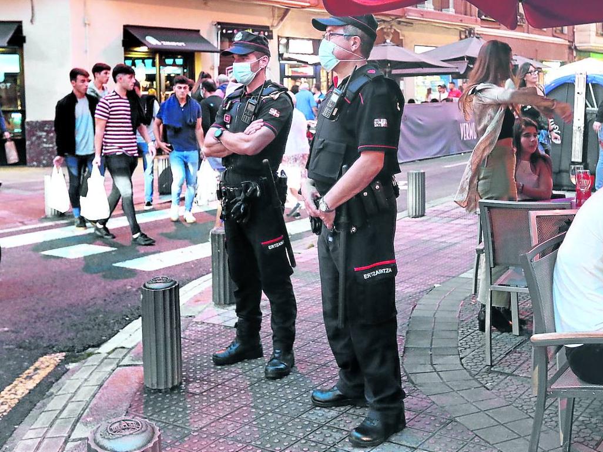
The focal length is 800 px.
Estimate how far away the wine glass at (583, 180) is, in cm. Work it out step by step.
Endpoints: (584, 169), (584, 191)
True size: about 14.2 cm
Apparent size = 191 - 169 = 22 px
Depth = focal length * true size / apparent size = 800 * 14.2 / 22 = 516.4 cm
